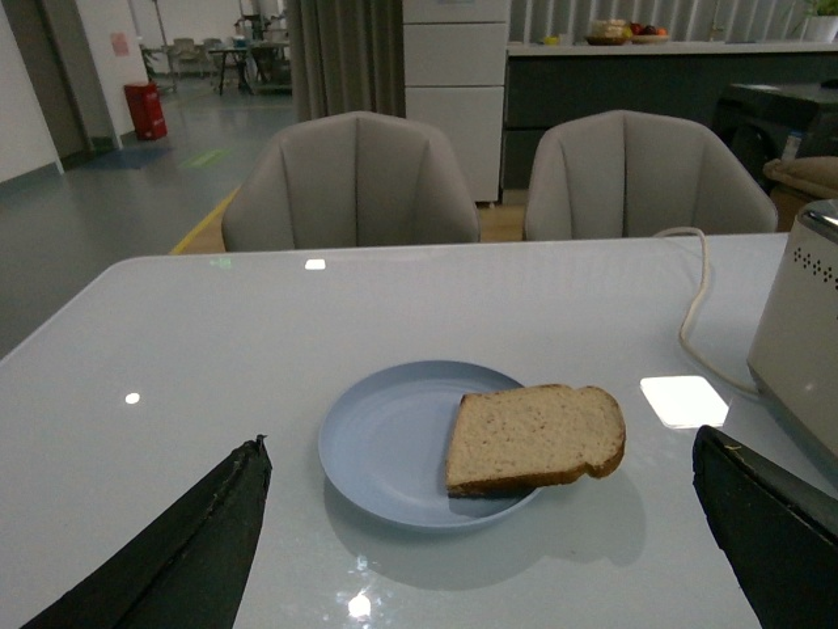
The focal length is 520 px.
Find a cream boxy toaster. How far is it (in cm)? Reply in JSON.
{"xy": [792, 359], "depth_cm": 45.0}
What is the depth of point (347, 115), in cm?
103.6
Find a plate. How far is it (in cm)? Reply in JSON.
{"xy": [385, 433], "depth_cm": 46.8}
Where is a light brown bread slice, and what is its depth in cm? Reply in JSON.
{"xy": [528, 438], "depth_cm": 40.3}
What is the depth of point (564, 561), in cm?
35.7
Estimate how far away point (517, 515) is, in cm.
39.1
